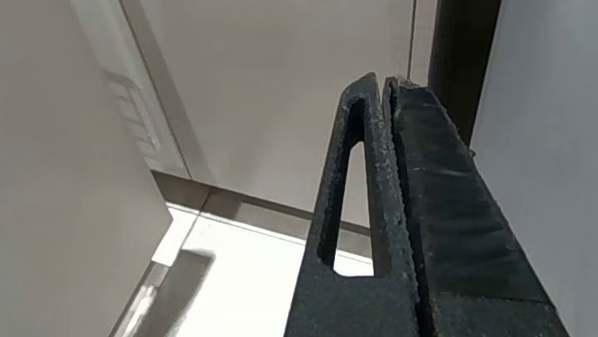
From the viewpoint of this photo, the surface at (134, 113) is 31.0 inches away.
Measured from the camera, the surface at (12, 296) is 22.5 inches away.
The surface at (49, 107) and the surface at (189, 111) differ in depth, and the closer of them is the surface at (49, 107).
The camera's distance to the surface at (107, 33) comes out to 26.0 inches.
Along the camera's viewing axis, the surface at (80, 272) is 26.5 inches out.
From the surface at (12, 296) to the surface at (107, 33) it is 11.4 inches.
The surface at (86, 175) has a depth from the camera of 25.0 inches.
